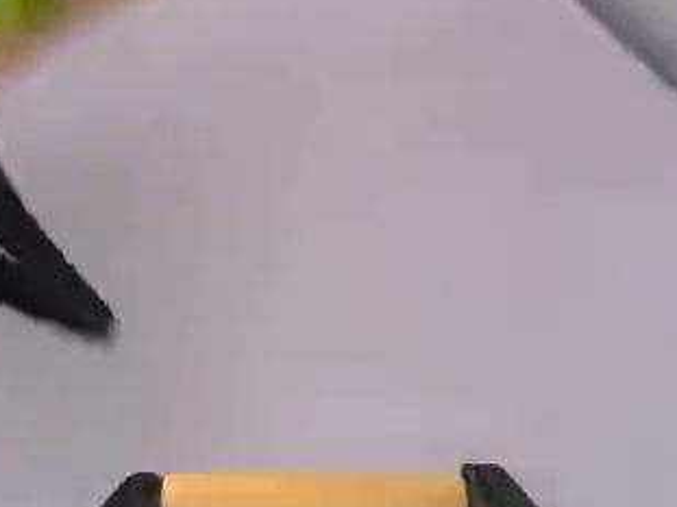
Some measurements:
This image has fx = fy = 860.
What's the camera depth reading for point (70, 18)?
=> 51.4 cm
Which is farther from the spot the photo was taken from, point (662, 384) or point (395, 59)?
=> Point (395, 59)
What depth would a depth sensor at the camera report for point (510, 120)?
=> 47.8 cm
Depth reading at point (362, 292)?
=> 44.5 cm
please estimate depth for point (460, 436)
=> 41.6 cm
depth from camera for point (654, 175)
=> 46.1 cm
